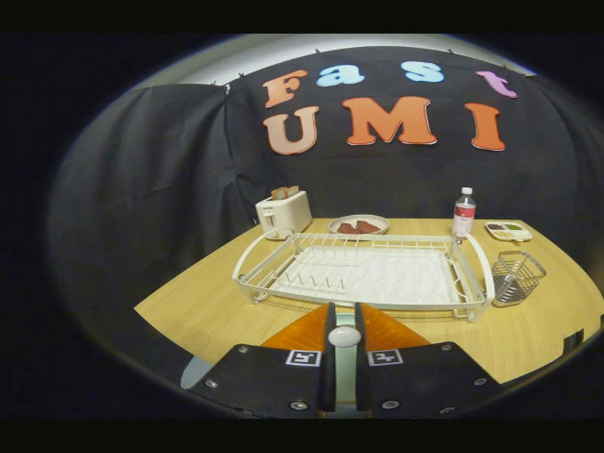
- the white toaster at (283,213) depth estimate: 66 cm
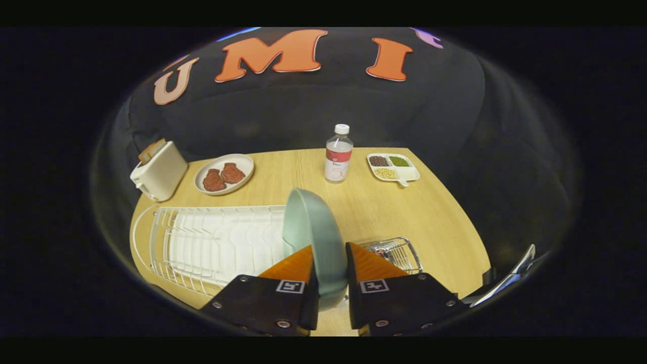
- the bottle at (338,154) depth estimate: 38 cm
